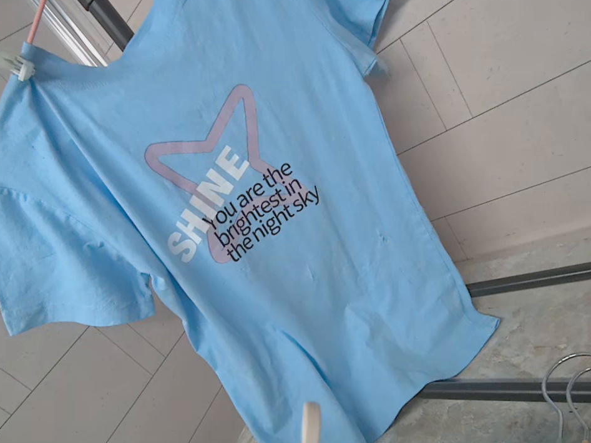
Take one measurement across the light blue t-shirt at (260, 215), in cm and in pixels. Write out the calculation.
Physical size ≈ 50.8 cm
Edges: (110, 65), (428, 381)
Apparent size = √((428 − 110)² + (381 − 65)²) = 448 px
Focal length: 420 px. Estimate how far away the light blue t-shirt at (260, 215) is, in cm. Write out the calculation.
Depth = focal length × physical size / apparent size = 420 × 50.8 / 448 = 47.6 cm
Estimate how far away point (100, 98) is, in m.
0.418
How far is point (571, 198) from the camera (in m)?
0.561
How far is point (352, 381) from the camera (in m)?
0.570
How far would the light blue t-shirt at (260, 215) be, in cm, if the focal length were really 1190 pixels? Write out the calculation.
Depth = focal length × physical size / apparent size = 1190 × 50.8 / 448 = 134.9 cm
